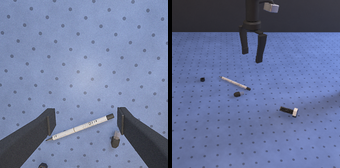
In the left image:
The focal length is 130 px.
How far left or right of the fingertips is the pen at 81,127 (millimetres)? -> left by 12 mm
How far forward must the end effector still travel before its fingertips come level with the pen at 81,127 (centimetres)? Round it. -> 9 cm
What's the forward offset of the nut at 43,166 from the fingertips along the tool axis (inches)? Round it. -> 3 in
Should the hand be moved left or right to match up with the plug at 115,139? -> right
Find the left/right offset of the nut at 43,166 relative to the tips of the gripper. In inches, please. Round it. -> left by 4 in
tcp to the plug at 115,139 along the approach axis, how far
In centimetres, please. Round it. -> 9 cm
